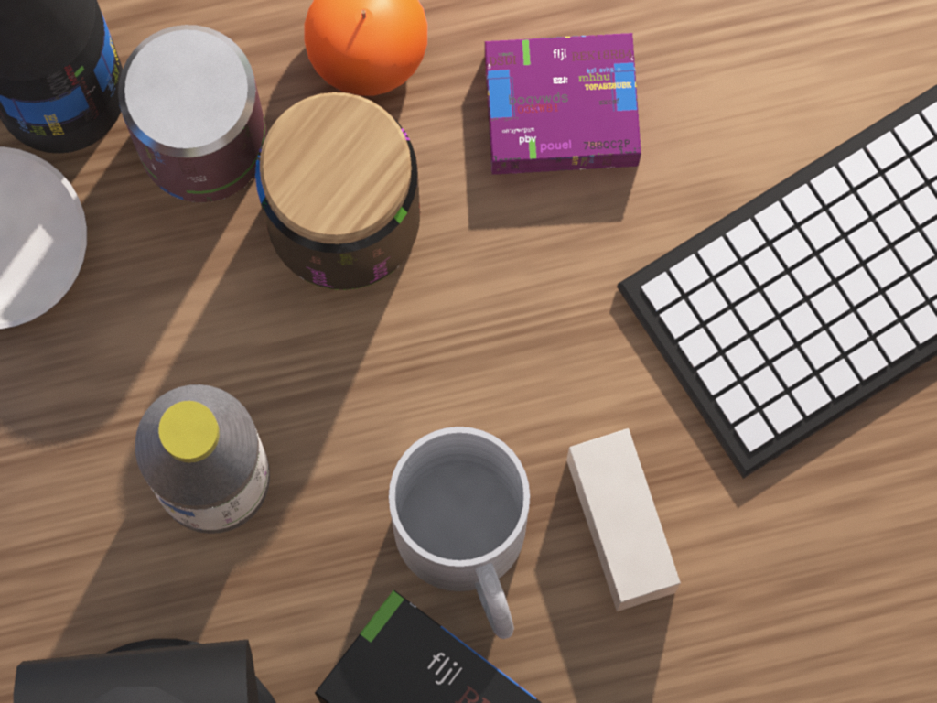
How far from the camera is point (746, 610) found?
1.74 metres

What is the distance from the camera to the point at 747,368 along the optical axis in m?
1.74

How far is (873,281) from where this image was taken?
69.17 inches

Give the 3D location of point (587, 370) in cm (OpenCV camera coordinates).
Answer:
(6.7, 1.1, 176.1)

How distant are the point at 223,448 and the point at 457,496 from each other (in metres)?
0.18

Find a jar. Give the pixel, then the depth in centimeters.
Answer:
[339, 190], 165.8 centimeters

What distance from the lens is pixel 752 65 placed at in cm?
179.5

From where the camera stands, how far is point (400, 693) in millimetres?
1660

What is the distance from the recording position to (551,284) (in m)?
1.77

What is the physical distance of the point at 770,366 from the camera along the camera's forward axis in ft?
5.73

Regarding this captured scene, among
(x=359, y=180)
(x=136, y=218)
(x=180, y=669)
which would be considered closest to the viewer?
(x=180, y=669)

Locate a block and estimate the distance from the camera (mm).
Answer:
(622, 520), 1699 mm

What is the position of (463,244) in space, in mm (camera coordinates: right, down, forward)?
(-3, -61, 1775)

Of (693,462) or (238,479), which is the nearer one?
(238,479)

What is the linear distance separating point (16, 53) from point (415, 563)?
34.5cm

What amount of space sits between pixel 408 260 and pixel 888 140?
0.28 metres

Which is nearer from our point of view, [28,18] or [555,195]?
[28,18]

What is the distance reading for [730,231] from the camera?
1759 millimetres

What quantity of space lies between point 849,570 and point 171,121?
45.0cm
